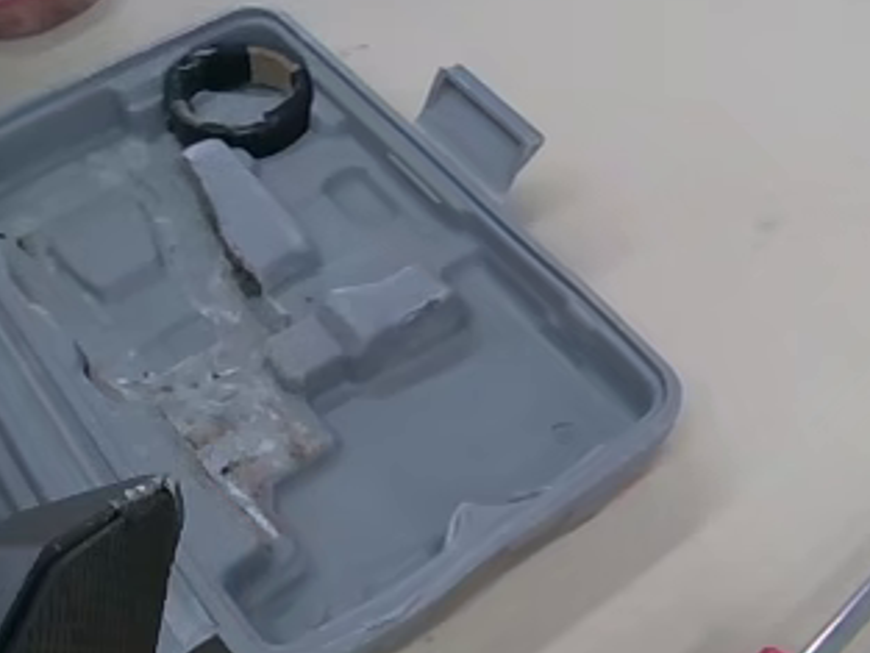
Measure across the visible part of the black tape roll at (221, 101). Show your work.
Real size ≈ 4.3 cm
Endpoints: (165, 101), (312, 101)
Apparent size = 312 - 165 = 147 px
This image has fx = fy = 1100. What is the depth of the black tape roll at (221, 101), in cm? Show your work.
Distance = focal length × real size / apparent size = 1100 × 4.3 / 147 = 32.2 cm
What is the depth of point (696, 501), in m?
0.259
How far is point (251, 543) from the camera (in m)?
0.237
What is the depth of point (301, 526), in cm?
24.8
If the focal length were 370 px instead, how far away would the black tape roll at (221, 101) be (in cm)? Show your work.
Distance = focal length × real size / apparent size = 370 × 4.3 / 147 = 10.8 cm
